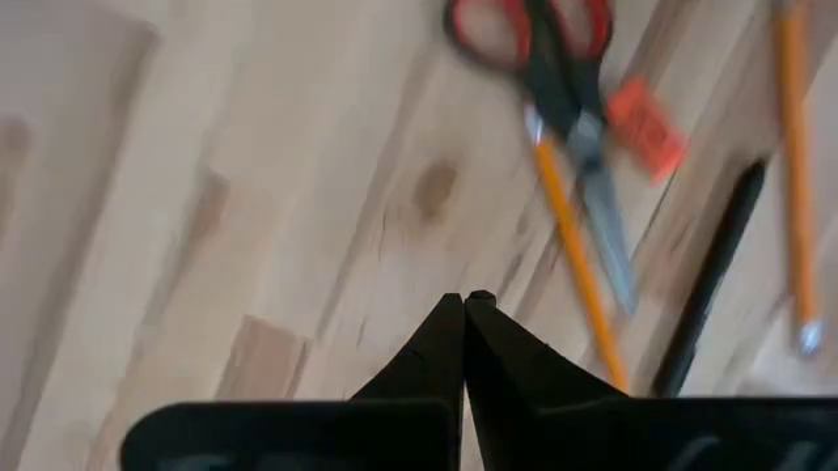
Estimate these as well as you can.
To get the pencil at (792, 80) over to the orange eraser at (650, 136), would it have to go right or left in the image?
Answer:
left
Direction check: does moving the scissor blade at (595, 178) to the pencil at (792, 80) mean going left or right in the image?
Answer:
right
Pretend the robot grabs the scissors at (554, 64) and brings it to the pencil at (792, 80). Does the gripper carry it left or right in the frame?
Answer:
right
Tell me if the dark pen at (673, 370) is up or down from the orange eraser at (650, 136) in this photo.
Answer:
down
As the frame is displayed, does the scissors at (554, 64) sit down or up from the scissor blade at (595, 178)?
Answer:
up
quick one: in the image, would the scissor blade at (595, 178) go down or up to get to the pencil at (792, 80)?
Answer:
up
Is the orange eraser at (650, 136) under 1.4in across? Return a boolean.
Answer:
true
